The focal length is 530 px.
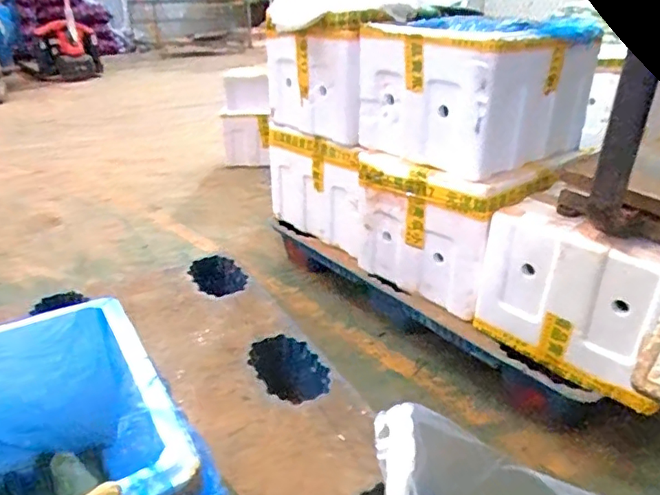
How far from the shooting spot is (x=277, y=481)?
2.909 ft

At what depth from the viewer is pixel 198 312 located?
1324 mm

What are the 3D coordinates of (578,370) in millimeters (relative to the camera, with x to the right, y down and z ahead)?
(515, 256, 1098)

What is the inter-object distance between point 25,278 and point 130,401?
135.0 cm

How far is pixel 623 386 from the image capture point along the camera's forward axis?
1045 mm

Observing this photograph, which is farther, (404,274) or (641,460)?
(404,274)

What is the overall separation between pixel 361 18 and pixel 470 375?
0.918 metres

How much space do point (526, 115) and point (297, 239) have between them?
81.7 centimetres

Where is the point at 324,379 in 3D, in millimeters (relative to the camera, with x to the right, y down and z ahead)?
(-11, 278, 1117)

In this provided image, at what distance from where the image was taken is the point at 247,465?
0.893 metres

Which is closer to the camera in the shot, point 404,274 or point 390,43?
point 390,43

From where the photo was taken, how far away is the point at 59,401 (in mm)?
781

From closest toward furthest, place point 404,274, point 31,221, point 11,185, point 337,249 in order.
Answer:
1. point 404,274
2. point 337,249
3. point 31,221
4. point 11,185

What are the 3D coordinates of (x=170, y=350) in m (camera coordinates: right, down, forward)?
(-0.361, 0.232, 1.196)

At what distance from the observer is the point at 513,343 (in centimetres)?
119.9

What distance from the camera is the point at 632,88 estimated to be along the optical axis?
2.863 ft

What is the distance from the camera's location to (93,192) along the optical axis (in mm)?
2305

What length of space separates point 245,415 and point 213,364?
181 mm

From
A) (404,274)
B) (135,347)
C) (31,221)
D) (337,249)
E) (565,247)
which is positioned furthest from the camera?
(31,221)

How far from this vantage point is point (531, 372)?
1.183 metres

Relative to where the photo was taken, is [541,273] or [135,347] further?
[541,273]

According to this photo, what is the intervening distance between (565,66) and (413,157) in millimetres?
402

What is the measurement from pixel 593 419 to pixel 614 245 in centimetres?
37.5
